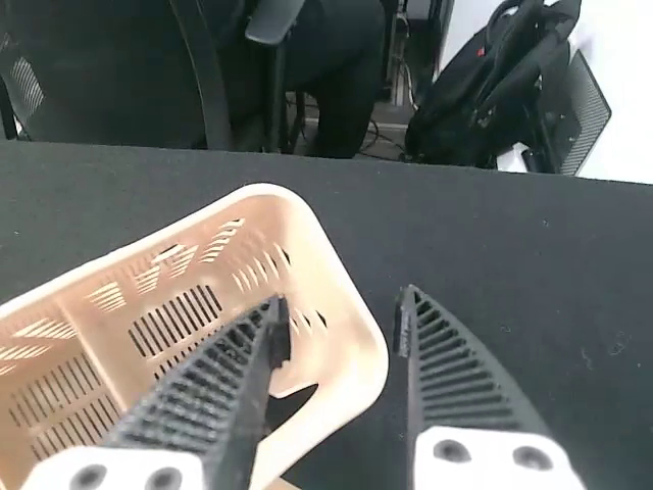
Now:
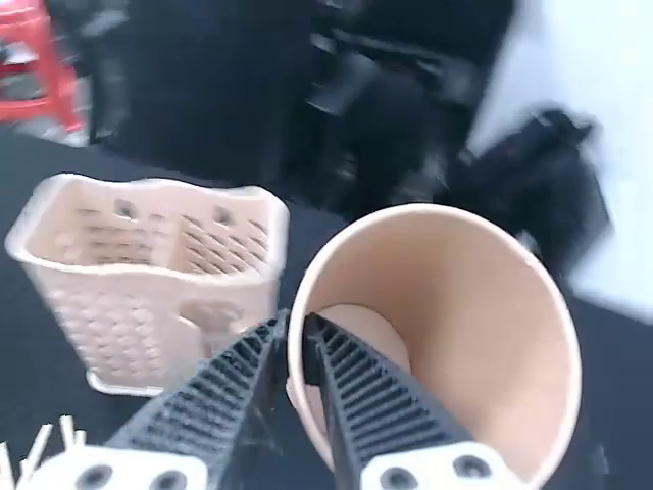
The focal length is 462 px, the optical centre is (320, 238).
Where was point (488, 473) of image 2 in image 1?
on the gripper
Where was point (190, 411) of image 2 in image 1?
on the gripper
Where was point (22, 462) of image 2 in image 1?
out of view
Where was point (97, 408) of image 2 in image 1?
out of view
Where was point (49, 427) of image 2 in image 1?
out of view
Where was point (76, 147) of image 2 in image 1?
out of view
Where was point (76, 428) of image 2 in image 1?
out of view
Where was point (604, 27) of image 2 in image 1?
out of view
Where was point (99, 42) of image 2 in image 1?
out of view
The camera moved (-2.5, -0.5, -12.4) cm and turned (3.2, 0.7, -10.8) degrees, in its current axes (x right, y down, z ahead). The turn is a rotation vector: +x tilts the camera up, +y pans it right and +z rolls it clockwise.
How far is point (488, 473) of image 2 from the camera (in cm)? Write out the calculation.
In image 1: it moves with the camera, so can't triangulate
Depth by eye: about 7.8 cm
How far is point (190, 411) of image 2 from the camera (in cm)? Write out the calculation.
In image 1: it moves with the camera, so can't triangulate
Depth by eye: about 9.1 cm
